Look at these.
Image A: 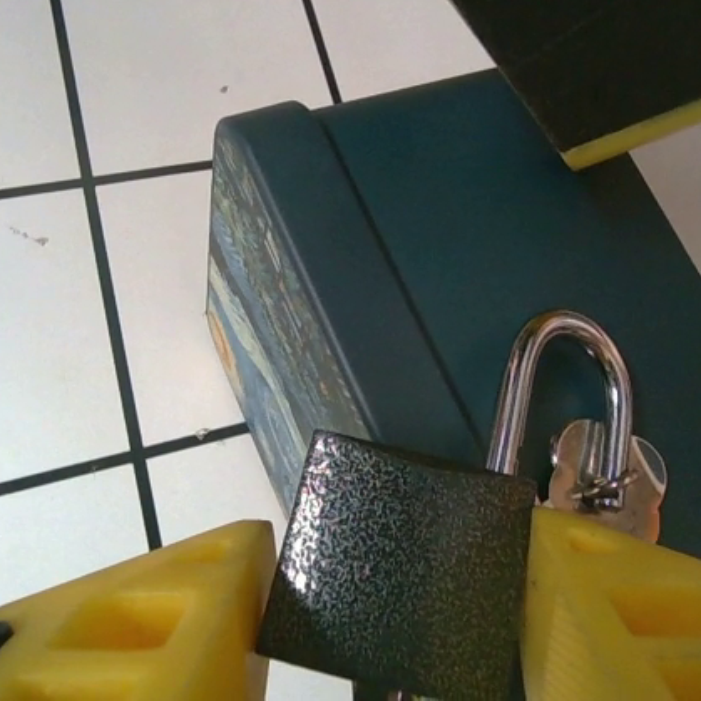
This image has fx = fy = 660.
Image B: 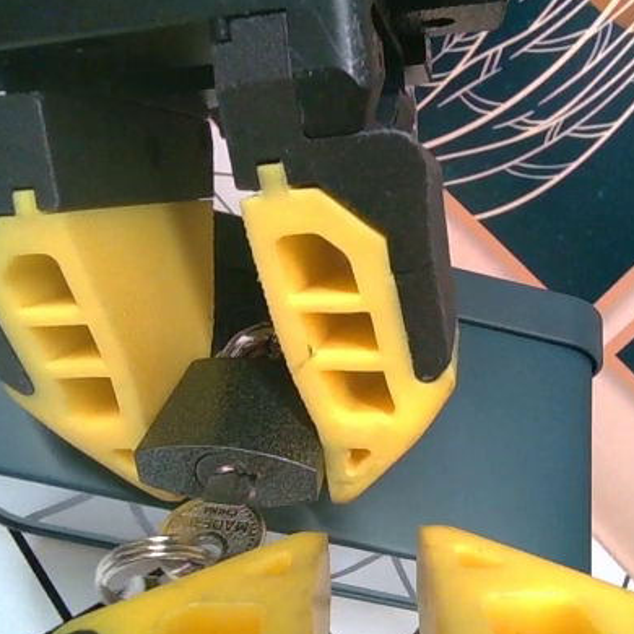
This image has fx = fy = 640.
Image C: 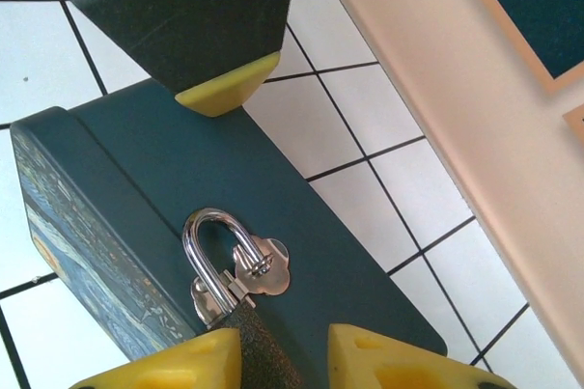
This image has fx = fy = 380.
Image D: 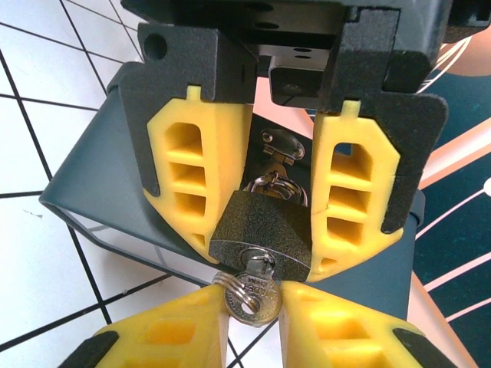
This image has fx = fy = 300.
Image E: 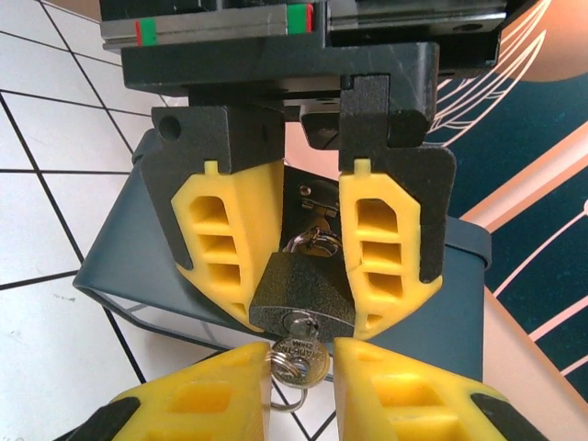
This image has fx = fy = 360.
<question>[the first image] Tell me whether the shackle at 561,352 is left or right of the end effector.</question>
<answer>right</answer>
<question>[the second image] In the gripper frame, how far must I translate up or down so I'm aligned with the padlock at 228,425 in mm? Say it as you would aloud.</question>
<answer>nine millimetres up</answer>
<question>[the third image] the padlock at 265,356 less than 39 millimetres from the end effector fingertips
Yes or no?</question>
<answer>yes</answer>
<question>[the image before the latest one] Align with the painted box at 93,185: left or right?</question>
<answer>left</answer>
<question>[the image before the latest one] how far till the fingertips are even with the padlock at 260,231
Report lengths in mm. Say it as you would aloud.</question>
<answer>twelve millimetres</answer>
